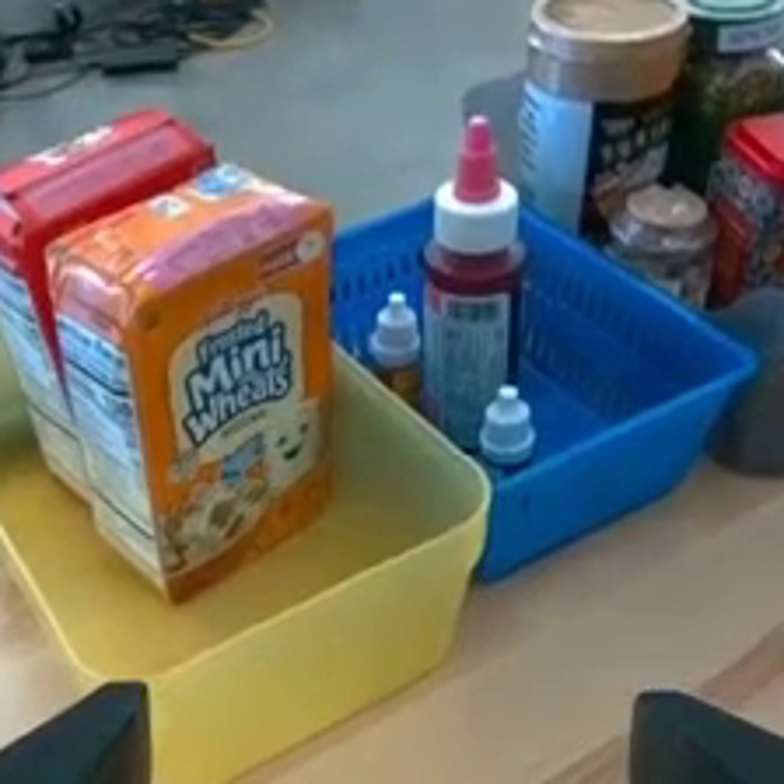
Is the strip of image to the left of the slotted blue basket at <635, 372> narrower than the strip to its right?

no

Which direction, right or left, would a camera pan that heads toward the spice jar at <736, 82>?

right

